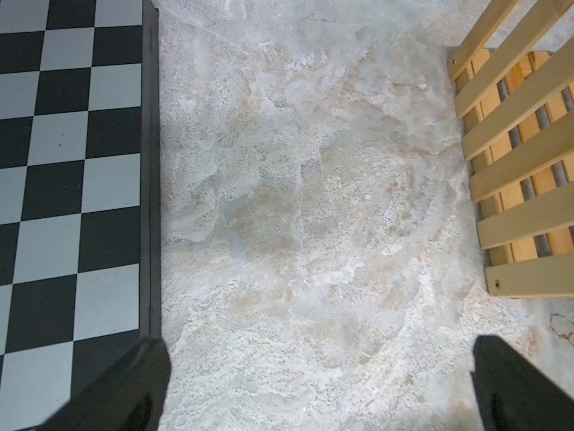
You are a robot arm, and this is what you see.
Could you tell me how far to the left or right the chessboard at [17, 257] is from the fingers? No need to be exact. 0.18 meters to the left
How far to go forward till I'm level with the chessboard? No need to be exact. 0.09 meters
